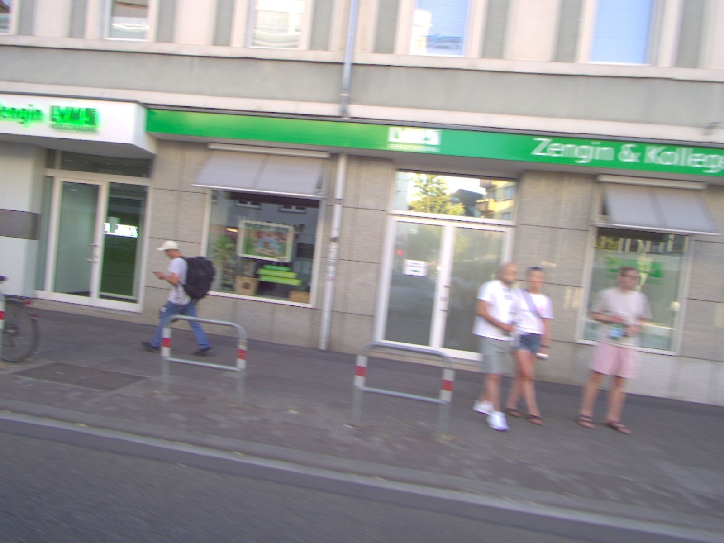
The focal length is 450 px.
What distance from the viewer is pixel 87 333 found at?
22.4 ft

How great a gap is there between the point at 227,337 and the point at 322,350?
5.62 feet

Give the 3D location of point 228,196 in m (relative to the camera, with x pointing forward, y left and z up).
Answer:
(8.72, 2.63, 1.41)

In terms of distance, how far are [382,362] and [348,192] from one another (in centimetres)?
280

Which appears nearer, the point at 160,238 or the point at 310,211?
the point at 160,238

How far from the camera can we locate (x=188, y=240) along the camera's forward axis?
7979mm

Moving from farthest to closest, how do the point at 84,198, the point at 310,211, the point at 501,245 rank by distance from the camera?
the point at 310,211 → the point at 84,198 → the point at 501,245

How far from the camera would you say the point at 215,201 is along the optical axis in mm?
8271

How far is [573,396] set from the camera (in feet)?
21.3

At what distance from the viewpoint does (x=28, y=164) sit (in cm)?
841

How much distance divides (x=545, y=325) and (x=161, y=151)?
6.94 metres

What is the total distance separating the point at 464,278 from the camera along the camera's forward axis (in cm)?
778

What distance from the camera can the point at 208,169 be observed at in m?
7.53

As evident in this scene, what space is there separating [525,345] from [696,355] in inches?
145

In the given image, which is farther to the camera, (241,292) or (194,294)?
(241,292)

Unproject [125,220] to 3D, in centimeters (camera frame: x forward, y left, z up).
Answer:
(1007, 540, 112)

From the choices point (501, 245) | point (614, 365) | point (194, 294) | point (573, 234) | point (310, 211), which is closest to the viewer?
point (614, 365)

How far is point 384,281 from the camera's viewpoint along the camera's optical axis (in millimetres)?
7888

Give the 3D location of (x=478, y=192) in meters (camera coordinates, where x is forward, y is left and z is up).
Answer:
(7.74, -1.98, 1.29)

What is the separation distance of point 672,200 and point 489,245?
2664 mm

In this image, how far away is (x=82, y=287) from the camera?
33.0ft

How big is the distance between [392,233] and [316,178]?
1632mm
